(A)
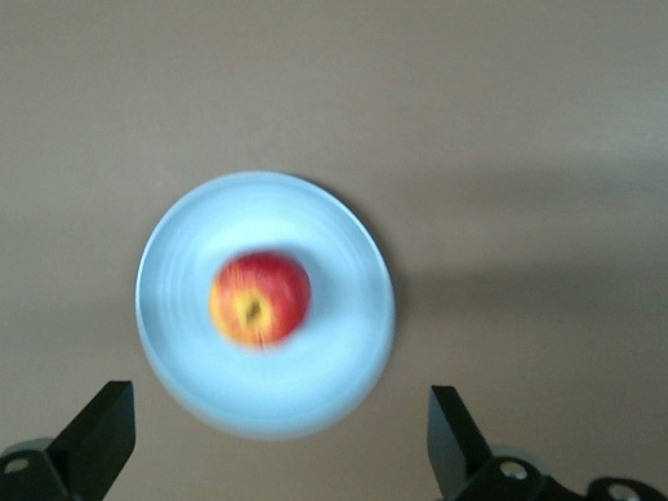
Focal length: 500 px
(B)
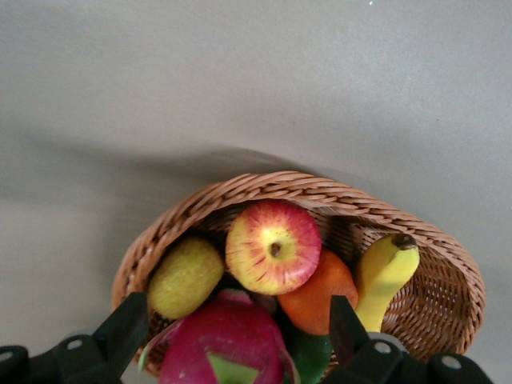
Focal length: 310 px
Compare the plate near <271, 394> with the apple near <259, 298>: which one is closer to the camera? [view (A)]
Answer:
The apple
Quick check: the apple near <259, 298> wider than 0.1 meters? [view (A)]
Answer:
No
